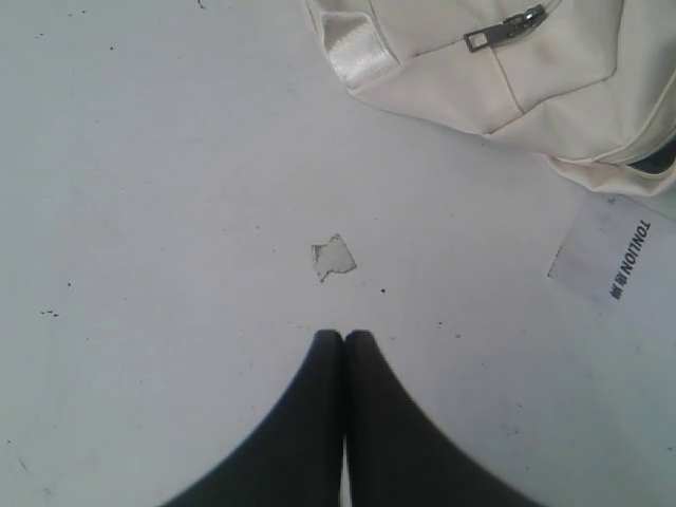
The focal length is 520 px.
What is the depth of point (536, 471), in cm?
22.8
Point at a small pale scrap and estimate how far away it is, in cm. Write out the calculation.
Location: (335, 257)
Edge pixels: (314, 267), (349, 249)
Span in pixels = sqrt((349 - 314)^2 + (267 - 249)^2) = 39 px
Real span ≈ 2.1 cm
Depth = focal length * real span / span in pixels = 520 * 2.1 / 39 = 28.0 cm
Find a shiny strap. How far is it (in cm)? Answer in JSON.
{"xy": [354, 48], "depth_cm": 29.6}
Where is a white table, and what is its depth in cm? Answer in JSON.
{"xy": [128, 158], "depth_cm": 30.3}
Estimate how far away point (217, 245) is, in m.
0.279
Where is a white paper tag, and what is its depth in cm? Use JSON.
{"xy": [613, 259], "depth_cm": 27.6}
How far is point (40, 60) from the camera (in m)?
0.334
